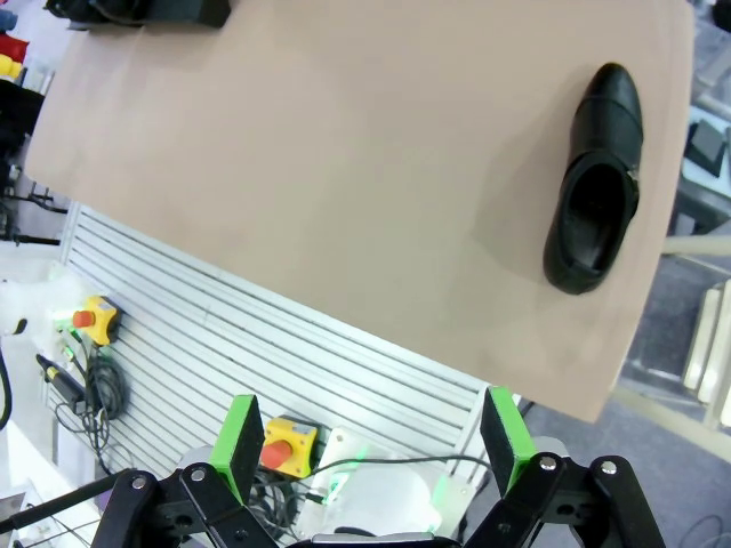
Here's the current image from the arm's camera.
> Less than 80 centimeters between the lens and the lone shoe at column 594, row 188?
Yes
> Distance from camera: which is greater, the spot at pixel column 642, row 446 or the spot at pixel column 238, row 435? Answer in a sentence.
The spot at pixel column 642, row 446 sits farther back.
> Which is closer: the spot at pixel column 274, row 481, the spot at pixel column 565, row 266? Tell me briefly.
Going with the spot at pixel column 565, row 266.
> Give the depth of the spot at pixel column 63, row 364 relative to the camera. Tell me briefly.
About 80 centimeters from the camera.
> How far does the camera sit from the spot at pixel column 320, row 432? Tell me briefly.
Somewhere near 64 centimeters.
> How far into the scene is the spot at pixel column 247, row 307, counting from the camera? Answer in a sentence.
The spot at pixel column 247, row 307 sits about 68 centimeters away.
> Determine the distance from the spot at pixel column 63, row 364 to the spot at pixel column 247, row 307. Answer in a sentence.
It comes to 56 centimeters.
